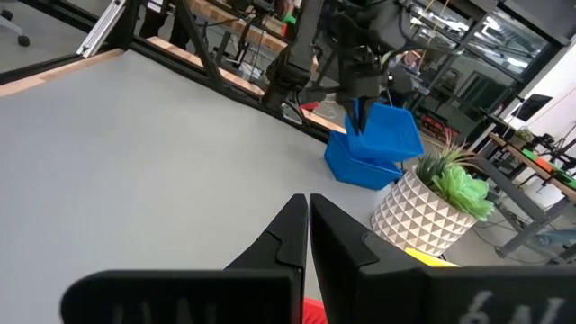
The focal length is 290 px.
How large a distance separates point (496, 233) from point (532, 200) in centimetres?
60.1

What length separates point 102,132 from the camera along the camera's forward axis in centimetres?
39.5

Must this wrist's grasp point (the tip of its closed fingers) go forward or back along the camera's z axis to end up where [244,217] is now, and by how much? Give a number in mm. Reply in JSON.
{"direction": "forward", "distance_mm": 283}

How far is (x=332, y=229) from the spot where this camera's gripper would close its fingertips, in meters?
0.03

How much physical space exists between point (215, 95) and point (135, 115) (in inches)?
8.62

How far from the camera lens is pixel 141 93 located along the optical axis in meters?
0.52

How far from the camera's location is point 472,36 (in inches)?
159.23

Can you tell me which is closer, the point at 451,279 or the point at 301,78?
the point at 451,279

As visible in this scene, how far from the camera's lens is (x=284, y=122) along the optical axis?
0.70 metres

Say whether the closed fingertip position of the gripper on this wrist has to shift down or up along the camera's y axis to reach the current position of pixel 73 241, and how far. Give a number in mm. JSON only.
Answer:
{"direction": "down", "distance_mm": 56}

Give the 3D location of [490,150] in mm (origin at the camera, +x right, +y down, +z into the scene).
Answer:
(2434, -115, 3448)

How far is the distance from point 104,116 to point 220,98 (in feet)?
0.88

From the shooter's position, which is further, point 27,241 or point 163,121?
point 163,121

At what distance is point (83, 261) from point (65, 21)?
23.23 inches

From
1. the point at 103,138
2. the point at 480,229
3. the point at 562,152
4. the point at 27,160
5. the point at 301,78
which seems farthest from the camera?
the point at 562,152

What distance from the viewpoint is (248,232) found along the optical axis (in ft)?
1.23

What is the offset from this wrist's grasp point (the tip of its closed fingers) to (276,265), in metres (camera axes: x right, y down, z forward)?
(-0.012, 0.003, -0.050)

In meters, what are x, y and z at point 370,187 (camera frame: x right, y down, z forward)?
(0.182, 0.058, 0.629)

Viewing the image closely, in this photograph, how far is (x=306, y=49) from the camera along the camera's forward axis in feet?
2.01

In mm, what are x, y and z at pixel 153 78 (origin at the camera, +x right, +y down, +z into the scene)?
(-263, -163, 584)

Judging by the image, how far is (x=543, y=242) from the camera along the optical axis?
8.918 ft

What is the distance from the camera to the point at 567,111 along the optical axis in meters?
3.19

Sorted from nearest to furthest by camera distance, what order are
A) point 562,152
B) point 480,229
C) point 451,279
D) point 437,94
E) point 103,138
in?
point 451,279 < point 103,138 < point 480,229 < point 562,152 < point 437,94

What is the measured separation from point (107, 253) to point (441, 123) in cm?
499.5

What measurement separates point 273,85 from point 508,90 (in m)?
4.95

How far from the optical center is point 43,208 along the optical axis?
27.7 cm

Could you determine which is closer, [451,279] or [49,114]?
[451,279]
